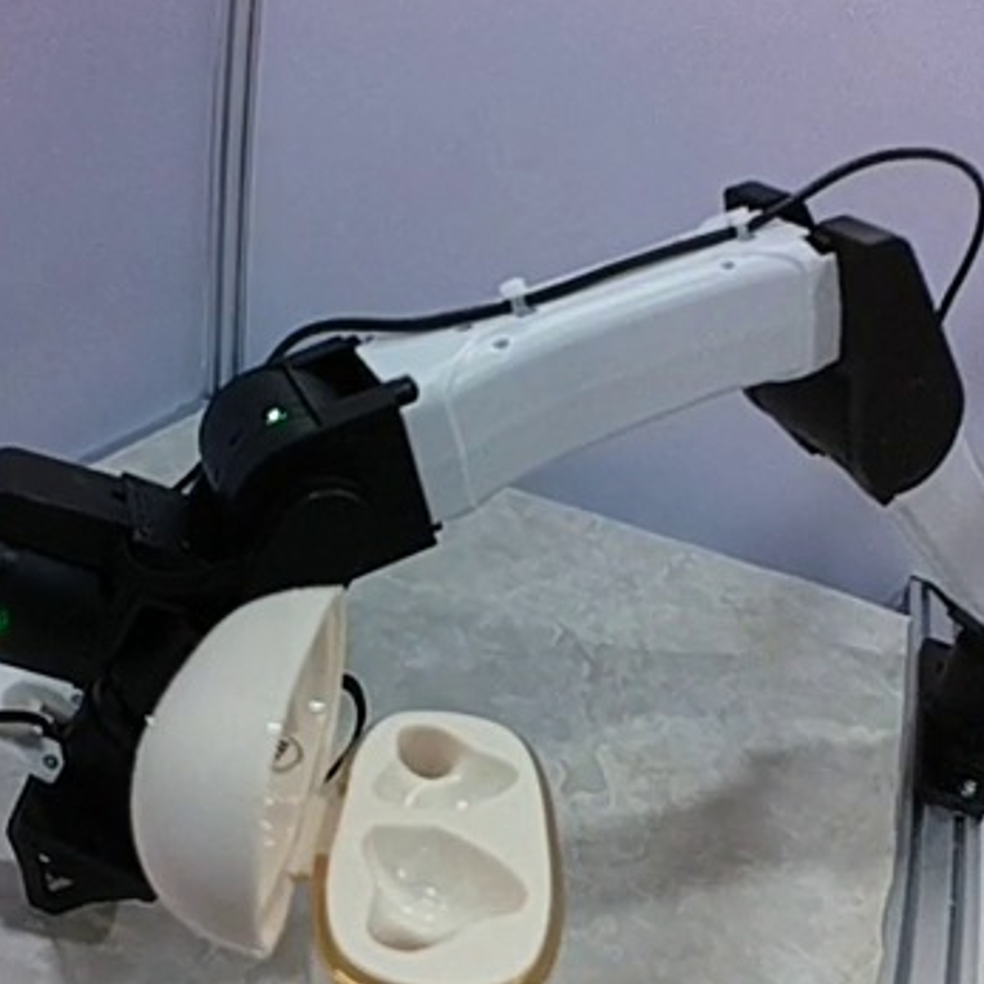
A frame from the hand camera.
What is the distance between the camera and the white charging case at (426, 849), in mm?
85 mm
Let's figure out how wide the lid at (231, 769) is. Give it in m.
0.018 m
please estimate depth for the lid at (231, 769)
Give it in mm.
83 mm
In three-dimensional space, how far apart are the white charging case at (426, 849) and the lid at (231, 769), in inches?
0.7 in
